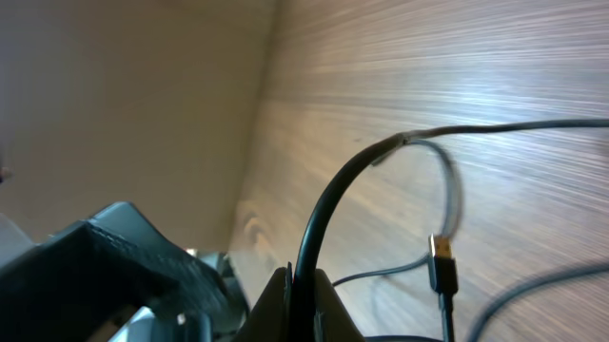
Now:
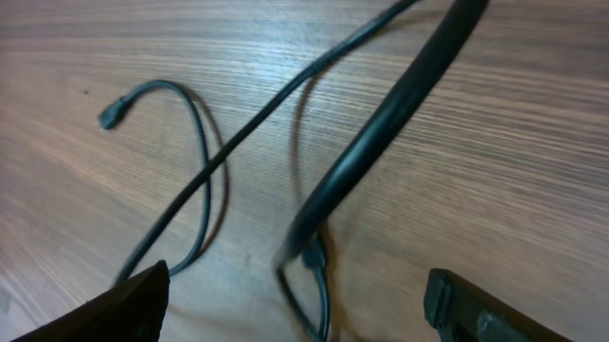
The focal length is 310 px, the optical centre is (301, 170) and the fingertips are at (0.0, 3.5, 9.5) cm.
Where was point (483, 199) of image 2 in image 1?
out of view
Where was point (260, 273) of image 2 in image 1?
[479, 282]
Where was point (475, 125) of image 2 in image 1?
out of view
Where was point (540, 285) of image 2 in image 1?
out of view
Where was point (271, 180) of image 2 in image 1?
[499, 218]
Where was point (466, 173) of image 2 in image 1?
out of view
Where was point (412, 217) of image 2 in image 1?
out of view
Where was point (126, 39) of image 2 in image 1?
[393, 110]
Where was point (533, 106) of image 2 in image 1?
out of view
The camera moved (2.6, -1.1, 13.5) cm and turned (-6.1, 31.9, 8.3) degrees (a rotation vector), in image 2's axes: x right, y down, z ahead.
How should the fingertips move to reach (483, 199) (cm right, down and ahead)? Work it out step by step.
Same point in image 1: out of view, so can't triangulate
Estimated depth ≈ 14.1 cm
Right of the camera = (x - centre x) · depth / focal length = (483 - 301) · 14.1 / 310 = 8.3 cm
Down from the camera = (y - centre y) · depth / focal length = (199 - 170) · 14.1 / 310 = 1.3 cm
Offset = (right, down, depth) - fingertips = (8.3, 1.3, 14.1) - (0.0, 3.5, 9.5) = (8.3, -2.2, 4.6) cm
Would closing now pinch that exact spot? no
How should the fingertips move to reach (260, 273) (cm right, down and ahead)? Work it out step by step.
Same point in image 1: (479, 282)
Lens distortion: small
With the camera's turn undone = (479, 282) rotated by (6.1, -31.9, -8.3) degrees = (298, 222)
Disparity in y = 222 - 273 = -51 px
Pixels from centre = 222 - 170 = 52 px
Depth = (focal length · move down - pixels from centre · move ahead) / disparity = (310 · (-1.1) - 52 · 13.5) / (-51) = (-341 - 702) / (-51) = -1043 / (-51) = 20.5 cm
Right of the camera = (x - centre x) · depth / focal length = (260 - 301) · 20.5 / 310 = -2.7 cm
Down from the camera = (y - centre y) · depth / focal length = (273 - 170) · 20.5 / 310 = 6.8 cm
Offset = (right, down, depth) - fingertips = (-2.7, 6.8, 20.5) - (0.0, 3.5, 9.5) = (-2.7, 3.3, 11.0) cm
Would closing now pinch that exact spot? no
